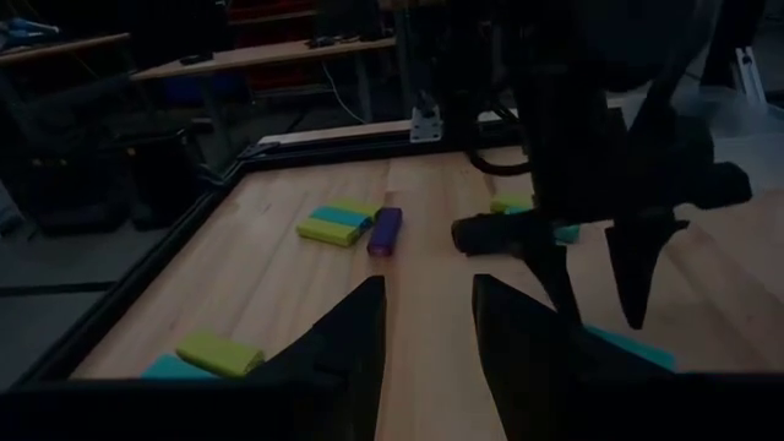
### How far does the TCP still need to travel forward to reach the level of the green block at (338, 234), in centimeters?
31.3cm

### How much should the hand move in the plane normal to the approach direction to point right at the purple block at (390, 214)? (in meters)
0.017m to the left, 0.091m down

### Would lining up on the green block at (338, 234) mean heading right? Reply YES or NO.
NO

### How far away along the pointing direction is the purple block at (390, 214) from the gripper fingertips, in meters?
0.339m

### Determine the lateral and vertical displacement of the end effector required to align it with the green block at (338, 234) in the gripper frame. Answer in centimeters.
7.3cm to the left, 10.6cm down

